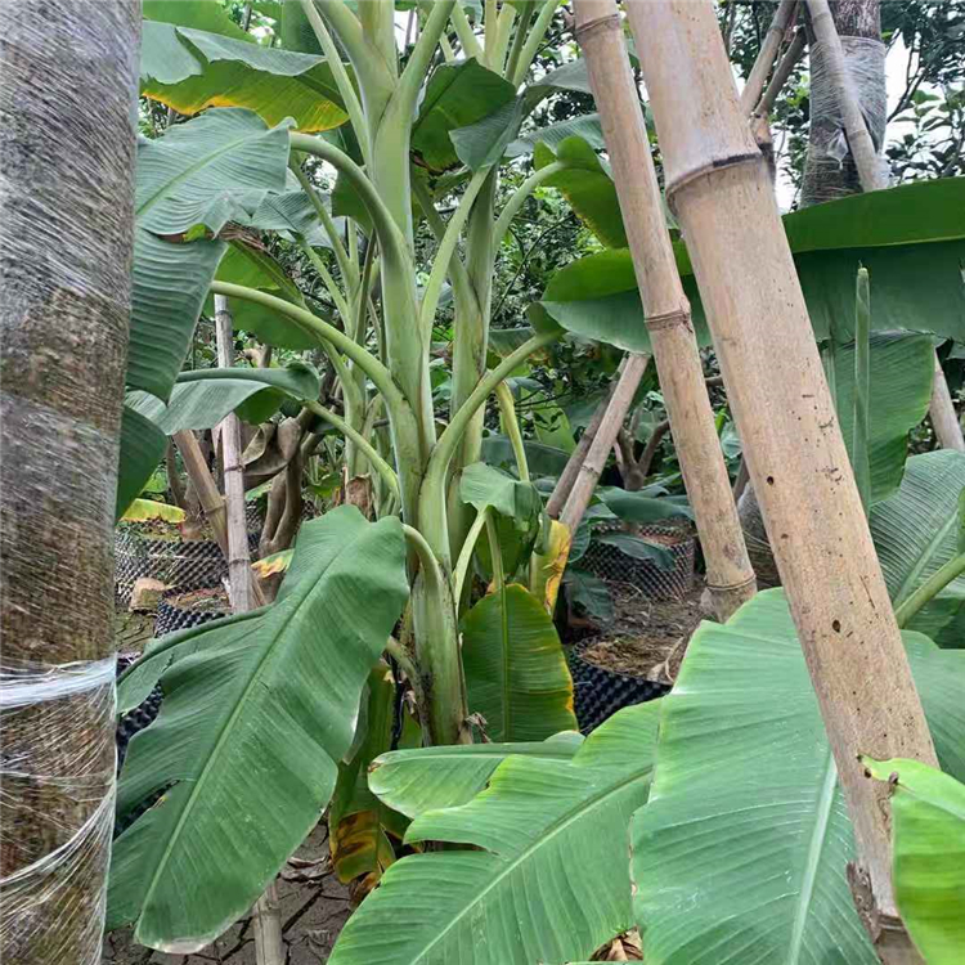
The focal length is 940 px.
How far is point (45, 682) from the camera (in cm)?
144.4
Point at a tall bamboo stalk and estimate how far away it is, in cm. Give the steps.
Location: (580, 453)
Edge pixels: (550, 516), (625, 359)
Apparent span = sqrt((625 - 550)^2 + (516 - 359)^2) = 174 px
Real span ≈ 65.0 cm
Distance = focal length * real span / apparent span = 940 * 65.0 / 174 = 351.1 cm
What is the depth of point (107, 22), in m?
1.581
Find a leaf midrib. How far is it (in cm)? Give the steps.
Location: (227, 728)
Edge pixels: (138, 925), (366, 532)
Apparent span = sqrt((366 - 138)^2 + (925 - 532)^2) = 454 px
Real span ≈ 87.1 cm
Distance = focal length * real span / apparent span = 940 * 87.1 / 454 = 180.3 cm
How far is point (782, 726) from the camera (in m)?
1.522
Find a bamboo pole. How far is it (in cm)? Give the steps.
Location: (233, 480)
Edge pixels: (220, 295), (243, 611)
Apparent span = sqrt((243 - 220)^2 + (611 - 295)^2) = 317 px
Real span ≈ 92.1 cm
Distance = focal length * real span / apparent span = 940 * 92.1 / 317 = 273.1 cm
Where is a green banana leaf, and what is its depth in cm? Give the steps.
Location: (255, 737)
Edge pixels: (139, 942), (390, 517)
Apparent span = sqrt((390 - 139)^2 + (942 - 517)^2) = 494 px
Real span ≈ 97.2 cm
Distance = focal length * real span / apparent span = 940 * 97.2 / 494 = 185.0 cm
